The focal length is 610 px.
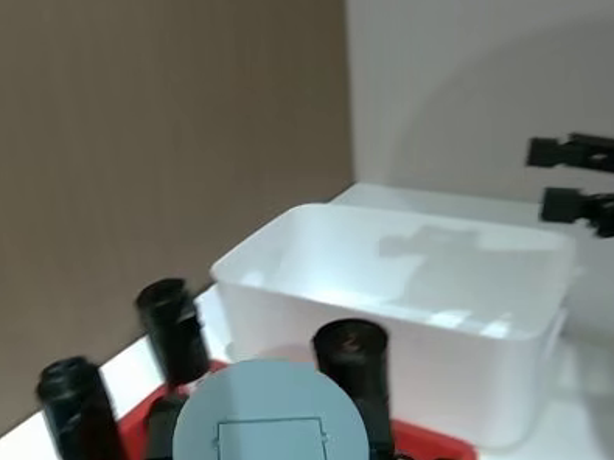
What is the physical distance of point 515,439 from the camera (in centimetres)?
49.4

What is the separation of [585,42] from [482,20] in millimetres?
134

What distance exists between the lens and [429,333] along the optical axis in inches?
18.44

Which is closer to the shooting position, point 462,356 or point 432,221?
point 462,356

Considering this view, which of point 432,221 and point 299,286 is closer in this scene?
point 432,221

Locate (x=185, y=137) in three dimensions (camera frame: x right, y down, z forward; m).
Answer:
(-0.142, -0.108, 0.705)

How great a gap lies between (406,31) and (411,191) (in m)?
0.253

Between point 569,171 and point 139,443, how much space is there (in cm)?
70.4

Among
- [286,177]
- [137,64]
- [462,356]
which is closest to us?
[462,356]

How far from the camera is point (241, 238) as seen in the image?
32.74 inches

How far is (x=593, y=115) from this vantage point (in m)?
0.852

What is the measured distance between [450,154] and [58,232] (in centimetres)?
62.1

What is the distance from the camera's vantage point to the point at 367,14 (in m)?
0.956

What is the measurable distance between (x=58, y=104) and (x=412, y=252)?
389 mm

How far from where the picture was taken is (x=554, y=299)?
23.37 inches

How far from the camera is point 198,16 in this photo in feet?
2.270

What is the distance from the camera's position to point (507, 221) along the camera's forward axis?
0.902 meters

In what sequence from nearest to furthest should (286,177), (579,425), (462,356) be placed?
(462,356) < (579,425) < (286,177)

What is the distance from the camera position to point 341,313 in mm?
502

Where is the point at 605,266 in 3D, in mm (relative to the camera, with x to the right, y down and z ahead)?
(351, 43, 763)

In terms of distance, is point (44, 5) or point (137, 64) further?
point (137, 64)

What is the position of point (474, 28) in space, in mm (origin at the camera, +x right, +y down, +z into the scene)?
(232, -282, 883)

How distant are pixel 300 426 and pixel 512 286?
50.7 centimetres
